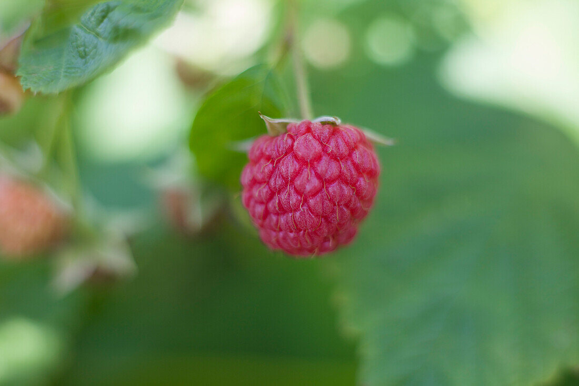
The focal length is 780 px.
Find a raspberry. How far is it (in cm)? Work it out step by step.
Location: (310, 186)
Opposite edges: (258, 229), (367, 139)
Size in pixels = sqrt((367 - 258)**2 + (229 - 139)**2) = 141 px
True size ~ 1.9 cm
Distance = focal length * true size / size in pixels = 780 * 1.9 / 141 = 10.5 cm
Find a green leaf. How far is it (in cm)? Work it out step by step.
Location: (233, 122)
Opposite edges: (203, 175), (267, 66)
Size in pixels = sqrt((267 - 203)**2 + (175 - 66)**2) = 126 px
True size ~ 1.9 cm
Distance = focal length * true size / size in pixels = 780 * 1.9 / 126 = 11.8 cm
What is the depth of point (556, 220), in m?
0.15
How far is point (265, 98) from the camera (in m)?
0.11
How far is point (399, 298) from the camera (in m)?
0.14
